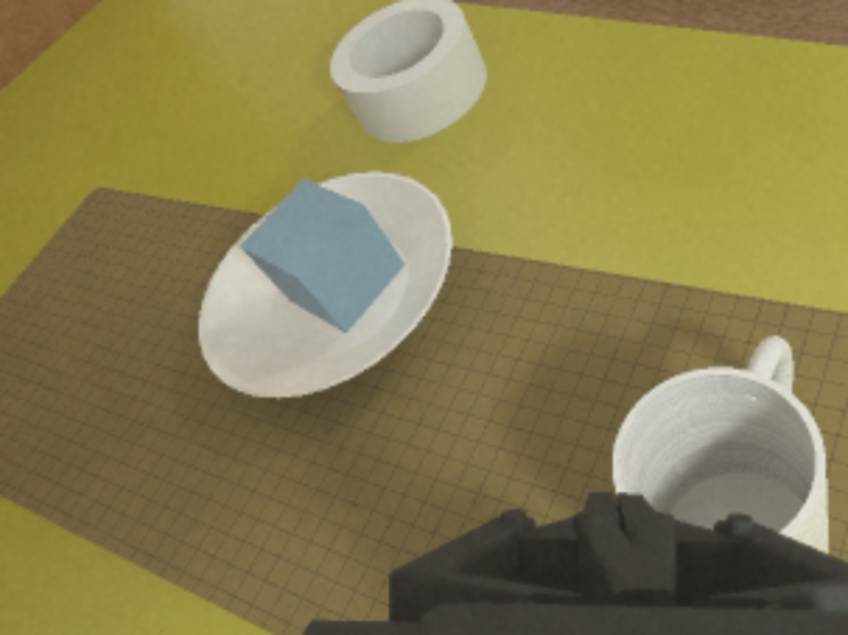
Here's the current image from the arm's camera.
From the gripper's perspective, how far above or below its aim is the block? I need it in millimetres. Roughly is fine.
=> Jog 58 millimeters up.
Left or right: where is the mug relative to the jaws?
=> Right for the mug.
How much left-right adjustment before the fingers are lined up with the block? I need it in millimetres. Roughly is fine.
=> I'd say 144 millimeters to the left.
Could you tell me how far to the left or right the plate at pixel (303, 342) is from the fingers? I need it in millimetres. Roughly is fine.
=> My estimate is 170 millimeters to the left.
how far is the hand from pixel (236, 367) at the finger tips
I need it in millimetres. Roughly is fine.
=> 377 millimeters, roughly.
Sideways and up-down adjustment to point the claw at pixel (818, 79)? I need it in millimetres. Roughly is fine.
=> 155 millimeters to the right and 166 millimeters up to line up with pixel (818, 79).
